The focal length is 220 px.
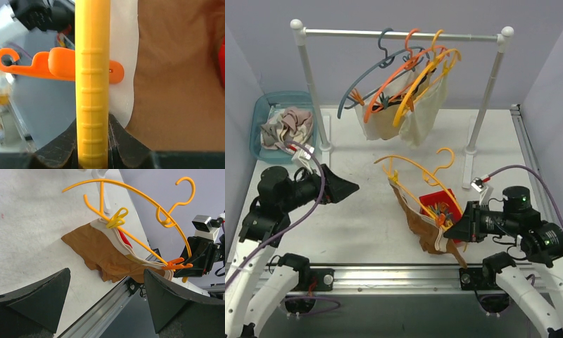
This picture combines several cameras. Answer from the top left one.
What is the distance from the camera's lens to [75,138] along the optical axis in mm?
89

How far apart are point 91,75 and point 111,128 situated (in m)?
0.05

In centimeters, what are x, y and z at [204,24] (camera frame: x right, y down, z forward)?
(11.2, -7.2, 26.9)

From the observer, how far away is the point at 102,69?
67 millimetres

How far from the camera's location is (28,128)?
2.718ft

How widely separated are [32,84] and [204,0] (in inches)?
26.32

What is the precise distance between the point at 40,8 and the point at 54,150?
468mm

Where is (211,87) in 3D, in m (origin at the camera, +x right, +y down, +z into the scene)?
(0.117, 0.003, 0.263)

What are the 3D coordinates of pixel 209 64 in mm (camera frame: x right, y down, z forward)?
(118, -25, 272)

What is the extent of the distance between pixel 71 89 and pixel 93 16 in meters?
0.54

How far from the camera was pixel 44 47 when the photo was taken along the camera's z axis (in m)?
0.70

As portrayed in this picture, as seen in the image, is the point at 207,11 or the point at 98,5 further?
the point at 207,11

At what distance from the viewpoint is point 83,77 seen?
66mm

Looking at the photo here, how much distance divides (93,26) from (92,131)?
3.4 cm

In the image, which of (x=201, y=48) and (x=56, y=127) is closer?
(x=201, y=48)

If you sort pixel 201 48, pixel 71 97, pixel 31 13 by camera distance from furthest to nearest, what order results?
1. pixel 71 97
2. pixel 31 13
3. pixel 201 48

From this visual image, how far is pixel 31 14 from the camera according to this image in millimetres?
473

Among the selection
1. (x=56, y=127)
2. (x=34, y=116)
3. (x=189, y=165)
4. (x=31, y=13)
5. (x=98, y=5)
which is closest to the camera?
(x=189, y=165)

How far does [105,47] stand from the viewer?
66 millimetres

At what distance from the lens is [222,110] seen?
26.0cm

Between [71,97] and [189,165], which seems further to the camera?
[71,97]

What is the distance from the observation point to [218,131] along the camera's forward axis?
0.24m

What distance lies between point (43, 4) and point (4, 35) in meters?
0.12
